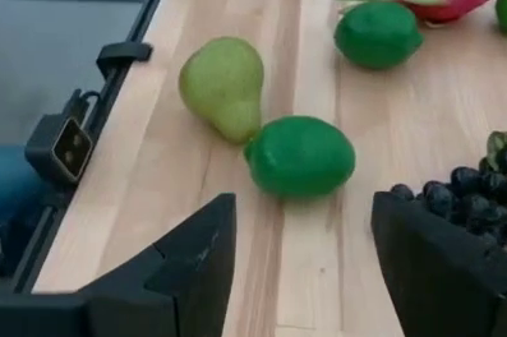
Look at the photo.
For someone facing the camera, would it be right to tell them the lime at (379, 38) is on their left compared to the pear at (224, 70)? yes
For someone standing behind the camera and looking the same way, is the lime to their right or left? right
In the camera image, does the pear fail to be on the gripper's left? no
